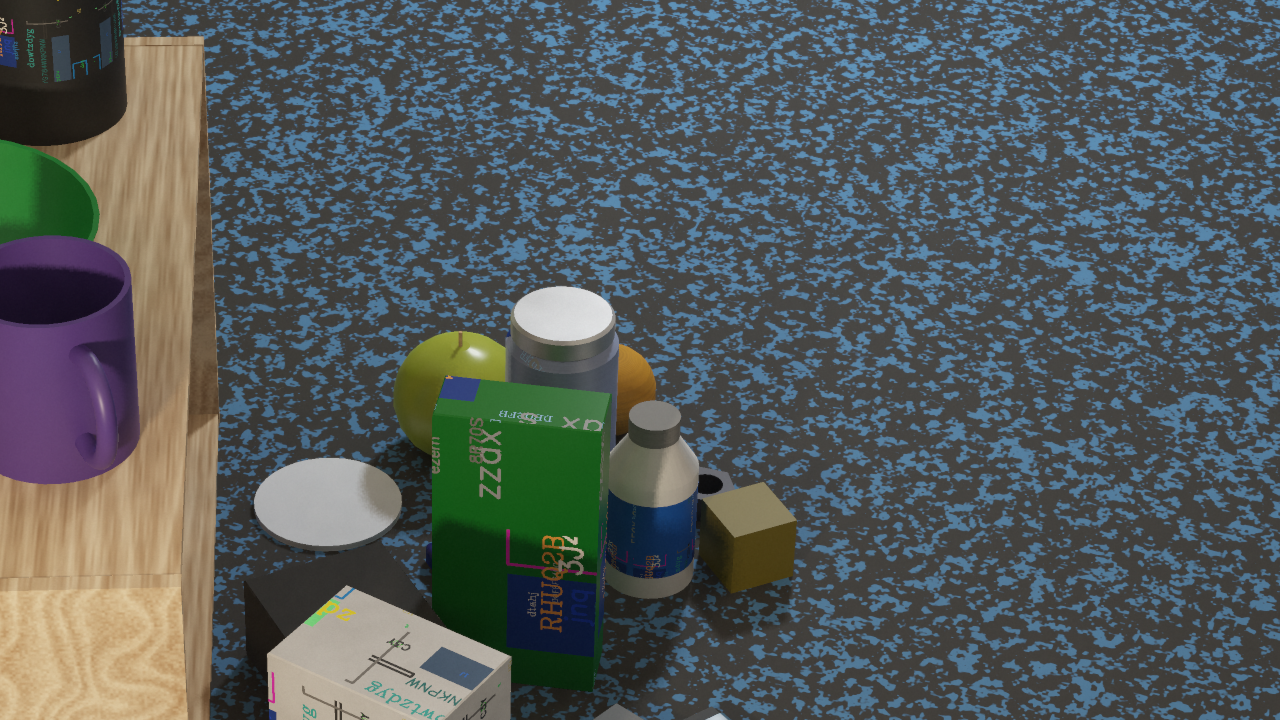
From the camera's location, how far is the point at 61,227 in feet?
5.764

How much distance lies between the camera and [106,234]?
1808mm

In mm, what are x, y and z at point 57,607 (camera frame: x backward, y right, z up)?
(-1564, -267, -113)

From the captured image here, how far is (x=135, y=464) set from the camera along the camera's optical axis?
1640 mm

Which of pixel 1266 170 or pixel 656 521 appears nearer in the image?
pixel 656 521

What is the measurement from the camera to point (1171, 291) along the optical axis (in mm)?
2300

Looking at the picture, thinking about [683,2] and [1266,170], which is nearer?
[1266,170]

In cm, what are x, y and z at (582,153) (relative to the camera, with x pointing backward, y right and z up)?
(-242.2, -4.1, 14.7)

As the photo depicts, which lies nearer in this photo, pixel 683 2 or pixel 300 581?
pixel 300 581

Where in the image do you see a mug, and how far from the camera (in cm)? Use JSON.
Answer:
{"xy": [66, 364], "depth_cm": 158.9}

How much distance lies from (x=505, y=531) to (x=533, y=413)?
7.6 cm

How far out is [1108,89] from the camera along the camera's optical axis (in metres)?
2.525

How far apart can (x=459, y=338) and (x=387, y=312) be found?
0.585 ft

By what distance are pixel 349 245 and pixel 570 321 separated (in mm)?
353

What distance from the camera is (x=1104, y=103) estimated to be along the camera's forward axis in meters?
2.507

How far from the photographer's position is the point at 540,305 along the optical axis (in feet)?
6.602

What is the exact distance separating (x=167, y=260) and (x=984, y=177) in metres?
0.799

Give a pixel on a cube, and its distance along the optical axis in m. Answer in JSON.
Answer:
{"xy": [747, 537], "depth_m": 1.994}

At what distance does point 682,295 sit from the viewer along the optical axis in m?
2.275
